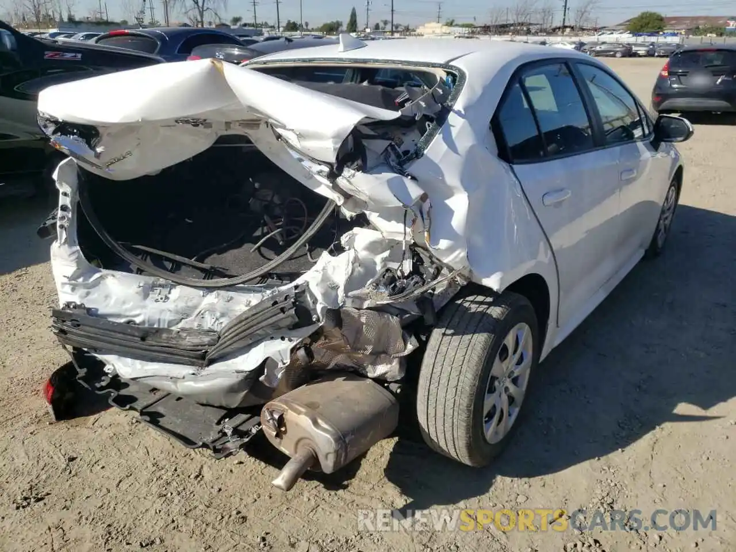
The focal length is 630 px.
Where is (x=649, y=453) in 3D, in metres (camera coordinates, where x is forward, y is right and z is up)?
(2.97, 1.32, -0.83)

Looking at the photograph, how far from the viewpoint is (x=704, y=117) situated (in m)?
13.0

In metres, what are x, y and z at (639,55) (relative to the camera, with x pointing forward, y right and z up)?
(42.19, 18.02, 14.65)

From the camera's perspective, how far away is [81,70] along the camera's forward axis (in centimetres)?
627

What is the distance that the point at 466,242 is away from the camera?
7.53 ft

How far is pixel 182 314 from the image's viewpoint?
2.56 m

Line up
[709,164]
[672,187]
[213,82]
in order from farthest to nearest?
[709,164] → [672,187] → [213,82]

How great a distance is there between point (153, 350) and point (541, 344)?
1835 millimetres

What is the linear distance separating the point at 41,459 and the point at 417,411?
1722 millimetres

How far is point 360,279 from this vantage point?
7.51ft

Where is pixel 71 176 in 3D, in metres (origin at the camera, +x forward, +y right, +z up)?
(2.75, -1.28, 0.43)

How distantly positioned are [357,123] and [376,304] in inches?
25.2

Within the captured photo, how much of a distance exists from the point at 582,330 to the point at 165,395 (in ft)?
8.63

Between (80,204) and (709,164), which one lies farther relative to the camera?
(709,164)

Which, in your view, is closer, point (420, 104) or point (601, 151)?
point (420, 104)

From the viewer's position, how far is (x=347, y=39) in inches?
138

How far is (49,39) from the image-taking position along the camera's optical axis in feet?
21.4

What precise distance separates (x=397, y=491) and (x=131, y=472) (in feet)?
3.87

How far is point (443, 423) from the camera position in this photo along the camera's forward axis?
2.59 metres

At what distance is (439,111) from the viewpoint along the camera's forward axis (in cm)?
247

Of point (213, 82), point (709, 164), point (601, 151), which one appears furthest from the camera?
point (709, 164)

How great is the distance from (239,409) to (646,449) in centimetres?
190

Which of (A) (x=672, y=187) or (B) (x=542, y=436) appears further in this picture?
(A) (x=672, y=187)
